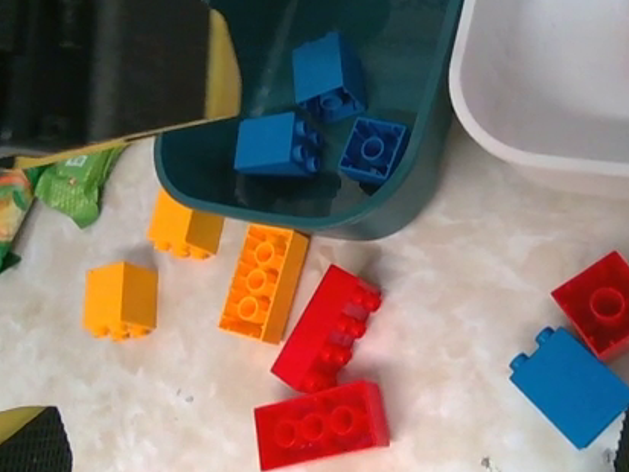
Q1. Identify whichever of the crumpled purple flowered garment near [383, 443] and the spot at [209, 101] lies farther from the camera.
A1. Not in this picture

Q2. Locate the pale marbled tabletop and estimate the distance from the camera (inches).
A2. [463, 389], 11.5 inches

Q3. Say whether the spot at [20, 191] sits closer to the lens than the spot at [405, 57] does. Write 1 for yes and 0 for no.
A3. 0

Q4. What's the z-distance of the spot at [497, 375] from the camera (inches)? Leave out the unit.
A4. 11.3

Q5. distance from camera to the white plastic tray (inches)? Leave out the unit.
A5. 12.5

